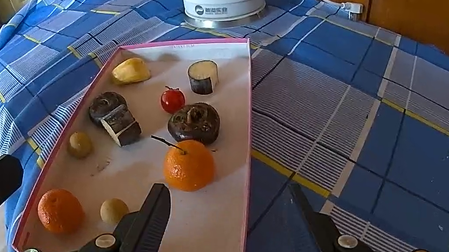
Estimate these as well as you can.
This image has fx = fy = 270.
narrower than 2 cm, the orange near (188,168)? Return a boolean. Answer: False
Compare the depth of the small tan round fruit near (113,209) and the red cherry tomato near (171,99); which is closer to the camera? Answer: The small tan round fruit
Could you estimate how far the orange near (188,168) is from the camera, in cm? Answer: 19.9 cm
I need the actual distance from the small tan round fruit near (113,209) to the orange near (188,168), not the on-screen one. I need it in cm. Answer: 6.8 cm
